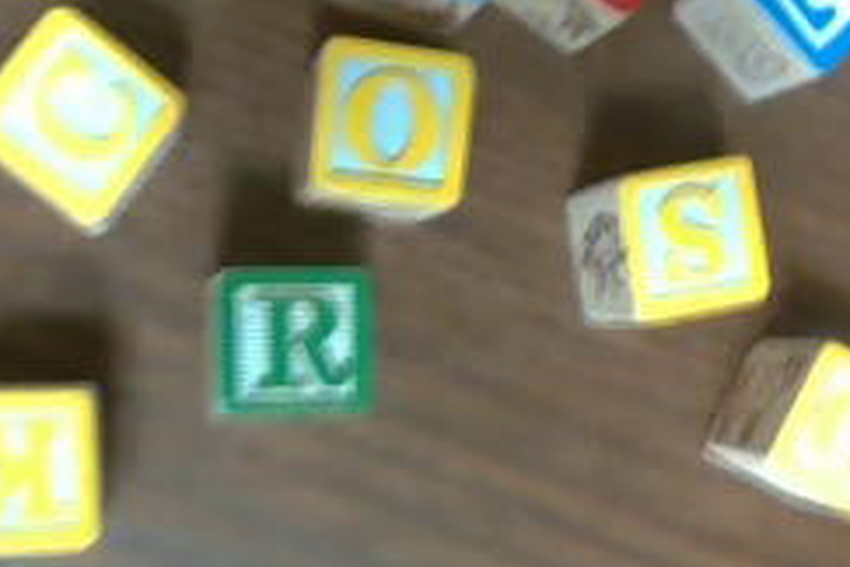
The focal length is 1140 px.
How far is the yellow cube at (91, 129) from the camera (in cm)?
20.4
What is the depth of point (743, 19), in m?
0.24
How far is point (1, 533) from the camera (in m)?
0.21
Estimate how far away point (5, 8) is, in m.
0.23
